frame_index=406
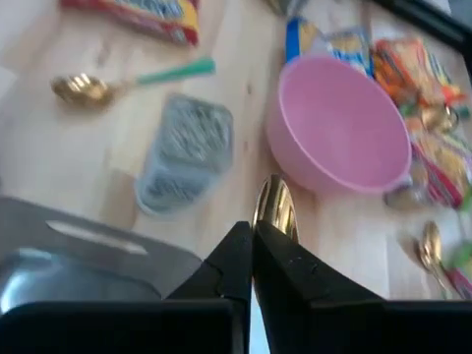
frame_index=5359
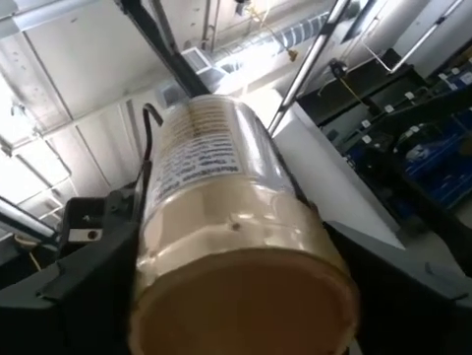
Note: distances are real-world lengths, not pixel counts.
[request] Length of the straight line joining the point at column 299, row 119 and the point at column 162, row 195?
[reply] 494.5 centimeters.
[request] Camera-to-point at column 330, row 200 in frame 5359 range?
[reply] 458.3 centimeters.
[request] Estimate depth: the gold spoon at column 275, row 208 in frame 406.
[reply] 11.7 centimeters.
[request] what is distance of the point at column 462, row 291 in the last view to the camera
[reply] 6.5 centimeters.
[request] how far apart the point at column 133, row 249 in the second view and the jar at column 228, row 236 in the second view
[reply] 3.4 centimeters.
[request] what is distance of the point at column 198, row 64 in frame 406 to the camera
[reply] 35.0 centimeters.
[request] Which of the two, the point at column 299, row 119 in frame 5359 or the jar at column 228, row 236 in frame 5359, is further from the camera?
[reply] The point at column 299, row 119 in frame 5359.
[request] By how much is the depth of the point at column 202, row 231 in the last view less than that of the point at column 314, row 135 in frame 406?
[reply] 28.2 centimeters.
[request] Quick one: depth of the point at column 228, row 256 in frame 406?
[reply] 7.7 centimeters.
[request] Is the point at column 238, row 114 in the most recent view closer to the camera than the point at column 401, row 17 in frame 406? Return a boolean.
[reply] True
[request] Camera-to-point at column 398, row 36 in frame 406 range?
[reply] 56.7 centimeters.
